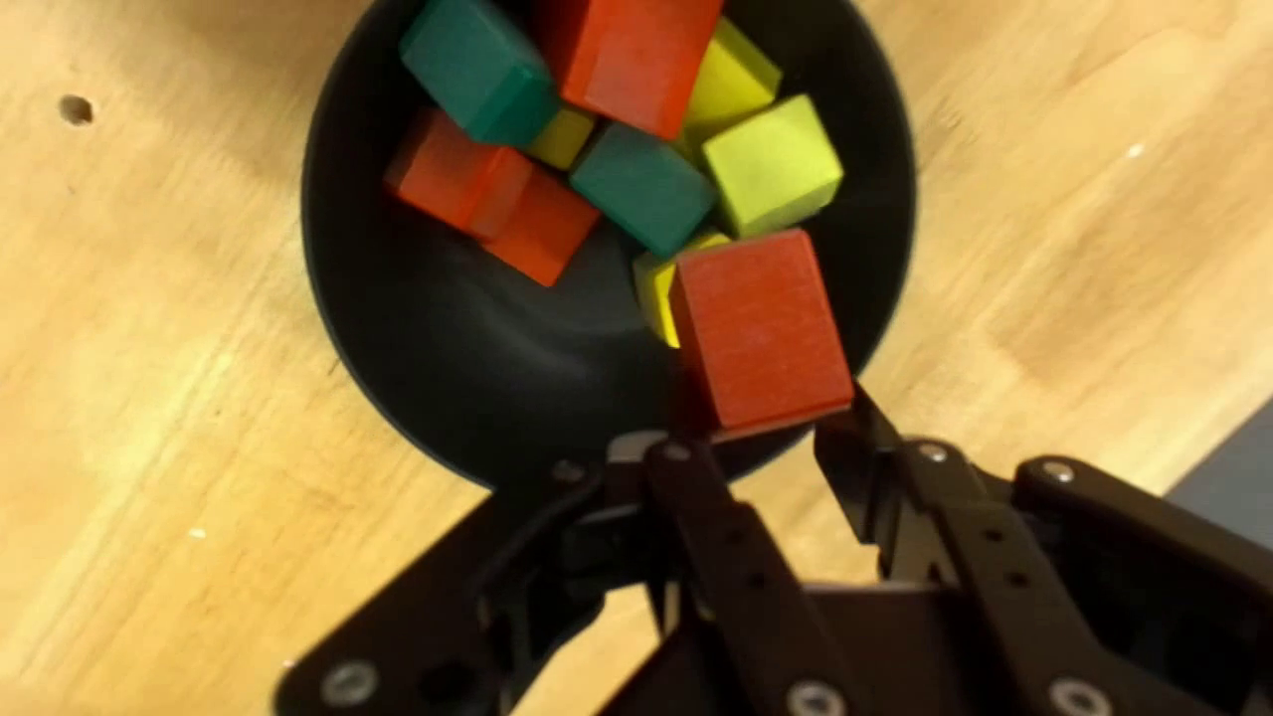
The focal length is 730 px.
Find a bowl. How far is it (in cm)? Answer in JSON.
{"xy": [478, 379], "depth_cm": 25.3}
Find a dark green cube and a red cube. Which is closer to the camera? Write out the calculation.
Dark green cube: pixel (645, 183), depth ≈ 22.1 cm
Red cube: pixel (636, 60), depth ≈ 19.9 cm
Compare the depths: 19.9 < 22.1
Answer: red cube
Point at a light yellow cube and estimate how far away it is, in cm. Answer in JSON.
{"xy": [777, 164], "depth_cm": 21.8}
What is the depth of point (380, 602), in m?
0.09
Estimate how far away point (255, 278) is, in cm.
25.7
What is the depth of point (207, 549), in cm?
29.3
